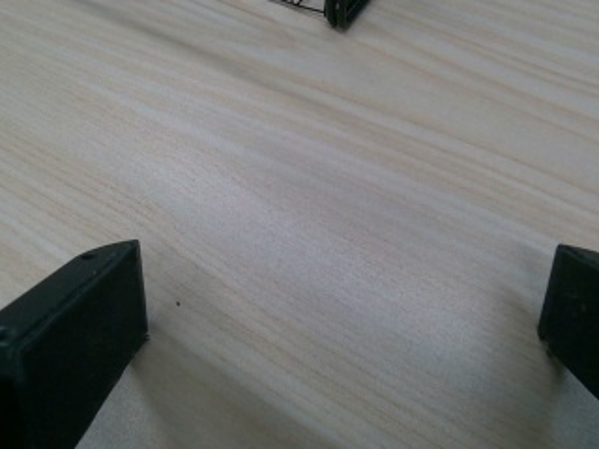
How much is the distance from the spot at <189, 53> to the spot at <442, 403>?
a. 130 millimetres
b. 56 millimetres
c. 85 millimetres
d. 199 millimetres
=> a.
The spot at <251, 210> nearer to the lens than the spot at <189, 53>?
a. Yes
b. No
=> a.
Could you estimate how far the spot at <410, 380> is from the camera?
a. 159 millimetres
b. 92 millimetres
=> b.
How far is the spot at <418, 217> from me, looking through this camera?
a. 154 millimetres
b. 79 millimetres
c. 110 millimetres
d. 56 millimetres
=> c.
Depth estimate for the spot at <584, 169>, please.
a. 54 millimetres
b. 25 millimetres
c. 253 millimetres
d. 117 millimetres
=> d.
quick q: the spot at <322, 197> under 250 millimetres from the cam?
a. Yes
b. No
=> a.
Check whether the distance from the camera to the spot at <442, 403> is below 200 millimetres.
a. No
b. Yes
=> b.
